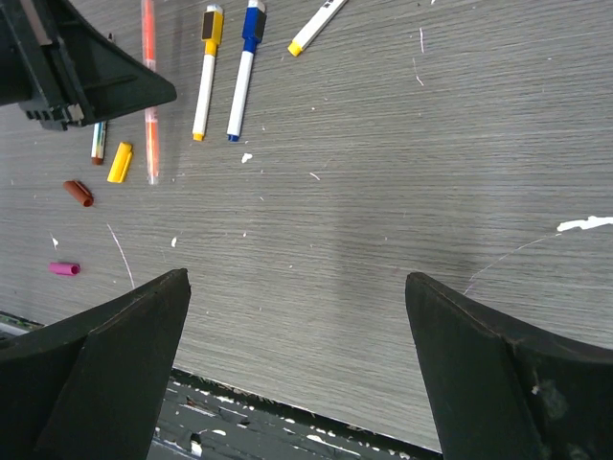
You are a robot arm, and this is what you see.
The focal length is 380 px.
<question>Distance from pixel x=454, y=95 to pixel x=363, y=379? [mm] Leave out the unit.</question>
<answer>198</answer>
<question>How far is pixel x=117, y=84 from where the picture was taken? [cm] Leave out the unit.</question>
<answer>27.6</answer>
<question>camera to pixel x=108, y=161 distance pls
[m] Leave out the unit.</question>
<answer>0.388</answer>
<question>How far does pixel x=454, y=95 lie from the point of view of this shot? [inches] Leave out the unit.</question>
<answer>9.3</answer>
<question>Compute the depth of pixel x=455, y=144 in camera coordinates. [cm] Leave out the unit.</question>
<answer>23.5</answer>
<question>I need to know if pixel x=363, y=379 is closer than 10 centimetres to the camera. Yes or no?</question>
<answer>no</answer>
